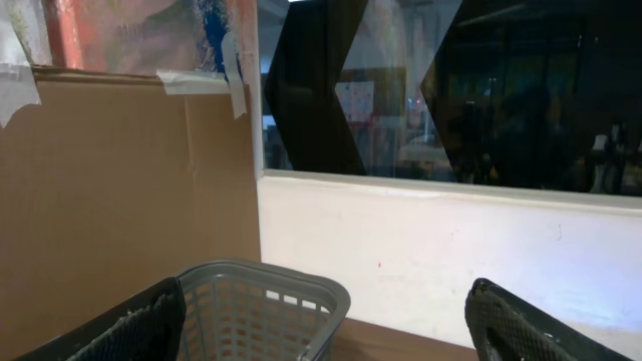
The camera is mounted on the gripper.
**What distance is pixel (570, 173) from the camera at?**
0.646 m

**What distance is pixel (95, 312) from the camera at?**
0.510 m

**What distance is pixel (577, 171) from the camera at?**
0.641 m

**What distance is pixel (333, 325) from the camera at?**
0.413 m

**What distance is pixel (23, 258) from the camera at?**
0.420 m

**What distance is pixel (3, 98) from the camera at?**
0.392 m

